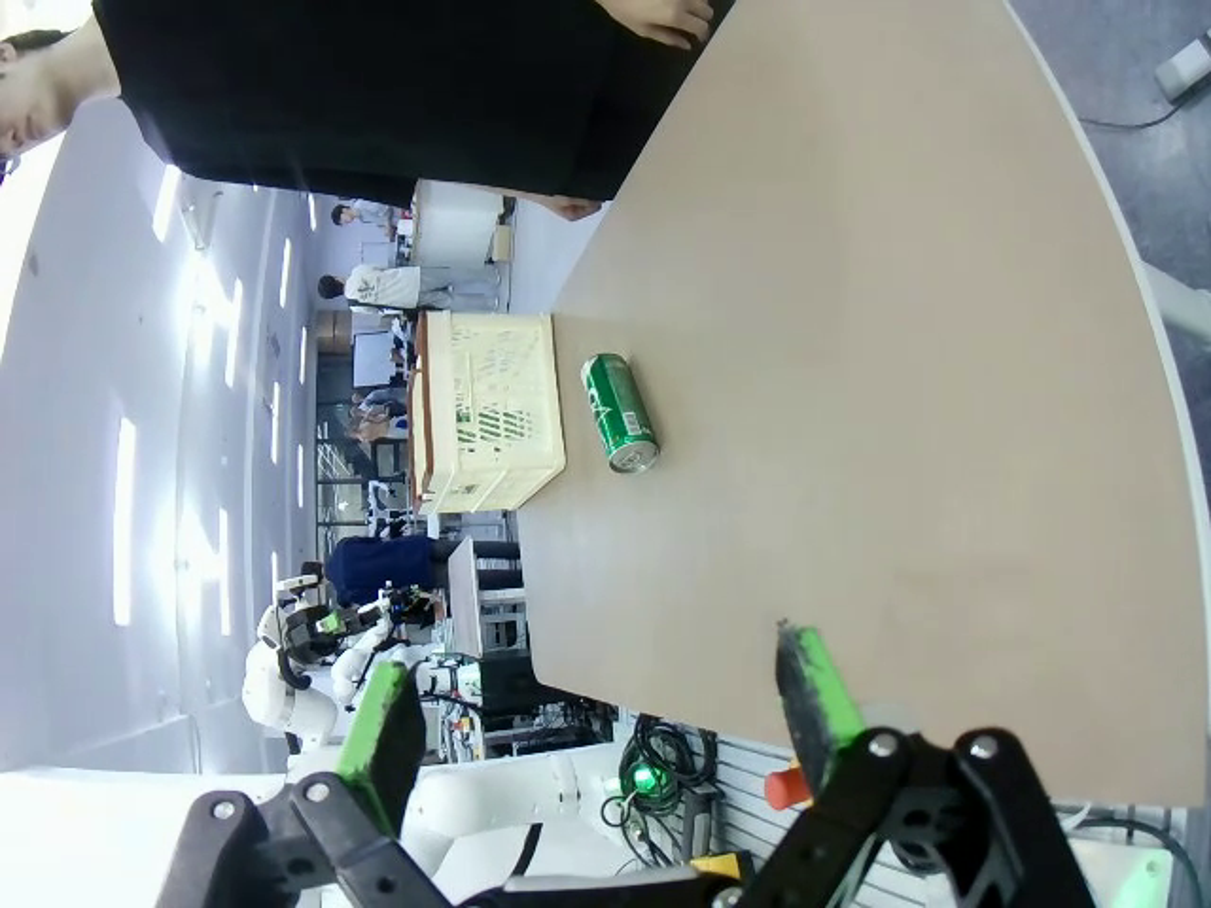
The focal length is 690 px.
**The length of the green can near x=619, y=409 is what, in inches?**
5.1 in.

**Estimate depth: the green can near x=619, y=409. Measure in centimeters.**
67.0 cm.

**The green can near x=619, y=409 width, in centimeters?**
5.1 cm.

